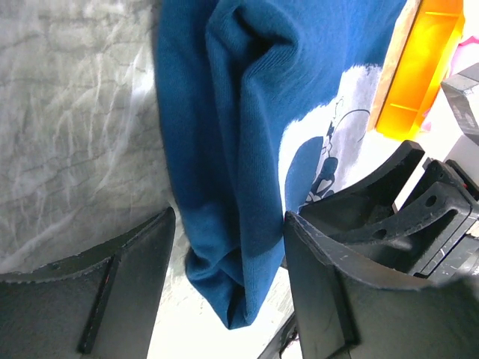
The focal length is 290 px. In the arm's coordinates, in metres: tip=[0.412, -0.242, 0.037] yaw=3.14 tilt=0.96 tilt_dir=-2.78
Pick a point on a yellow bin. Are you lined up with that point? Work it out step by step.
Yellow bin: pixel (419, 67)
Where the gripper would land if lowered vertically: (226, 216)
Gap right in the image ≈ 0.411 m
Gap up in the image ≈ 0.005 m
Image right, in the arm's axes = (cos(yaw), sin(yaw)) = (cos(3.14), sin(3.14)) = (-1.000, 0.002)
Image up, in the arm's axes = (-sin(yaw), cos(yaw)) = (-0.002, -1.000)
Move = gap right × image right + gap up × image up = 0.411 × (-1.000, 0.002) + 0.005 × (-0.002, -1.000) = (-0.411, -0.004) m
Goal = tip + move = (0.412, -0.242) + (-0.411, -0.004) = (0.001, -0.246) m
Length of the move = √((-0.411)² + (-0.004)²) = 0.411 m
Lined up (within 0.02 m)? 0.411 ≥ 0.02, so no
